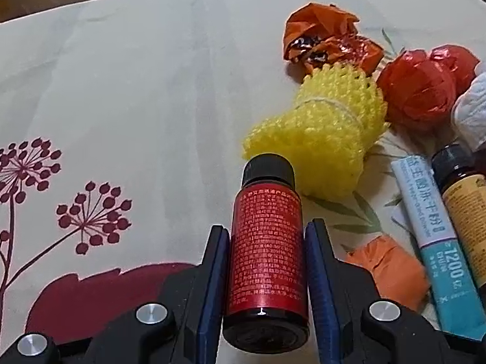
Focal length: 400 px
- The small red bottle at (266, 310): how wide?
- 2.0 centimeters
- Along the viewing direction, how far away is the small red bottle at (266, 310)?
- 9.3 centimeters
